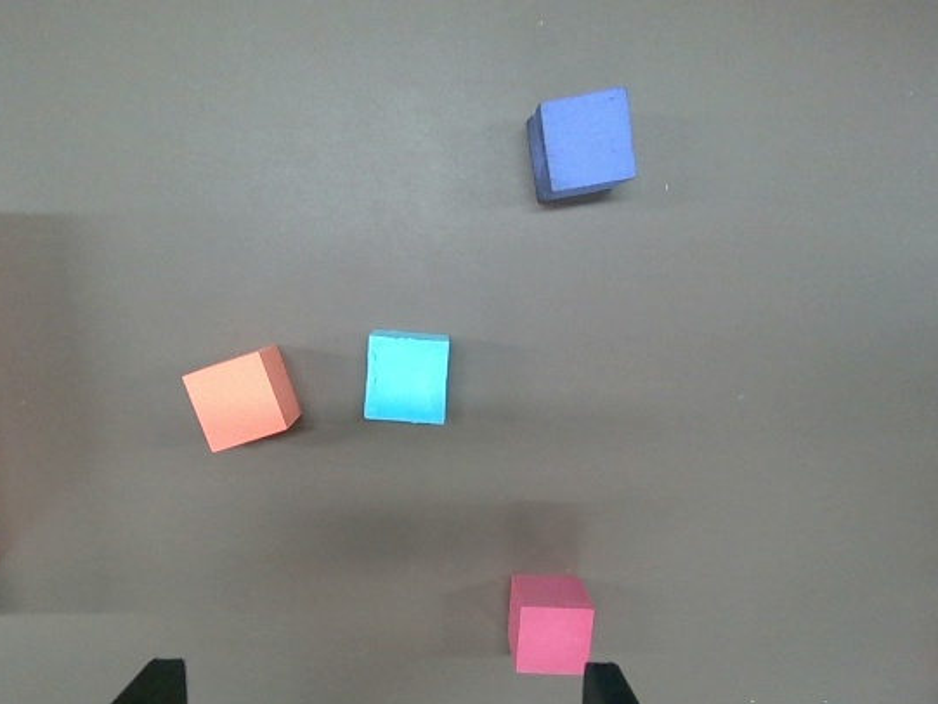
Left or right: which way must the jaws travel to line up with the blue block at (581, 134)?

Right.

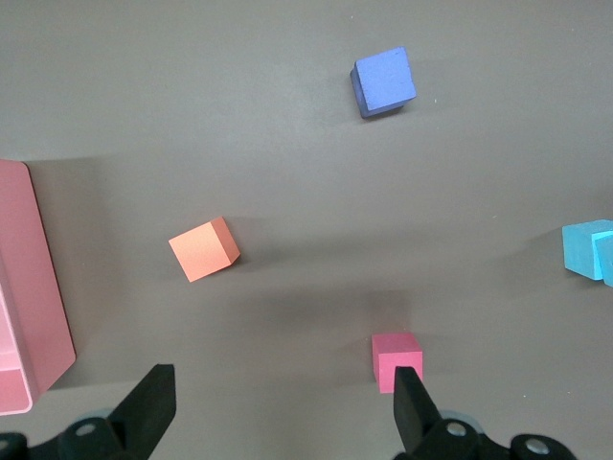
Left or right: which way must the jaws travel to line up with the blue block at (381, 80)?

Right.

